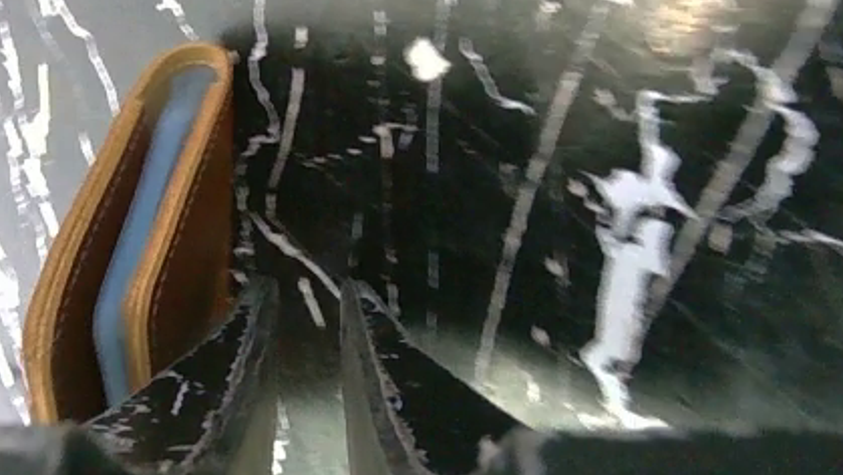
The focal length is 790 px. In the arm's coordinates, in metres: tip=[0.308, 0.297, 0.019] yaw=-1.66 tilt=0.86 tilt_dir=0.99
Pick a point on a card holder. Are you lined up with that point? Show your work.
Card holder: pixel (174, 258)
Where the gripper would land if lowered straight down: (343, 286)
Gap right in the picture ≈ -0.010 m
Gap up in the picture ≈ 0.015 m
Picture right, in the arm's axes = (cos(yaw), sin(yaw)) = (cos(-1.66), sin(-1.66)) = (-0.089, -0.996)
Picture up, in the arm's axes = (-sin(yaw), cos(yaw)) = (0.996, -0.089)
Move = gap right · picture right + gap up · picture up = -0.010 · (-0.089, -0.996) + 0.015 · (0.996, -0.089) = (0.016, 0.009) m
Target = tip + move = (0.308, 0.297) + (0.016, 0.009) = (0.324, 0.306) m
Length of the move = √(0.016² + 0.009²) = 0.018 m
Lined up (within 0.02 m)? 0.018 < 0.02, so yes
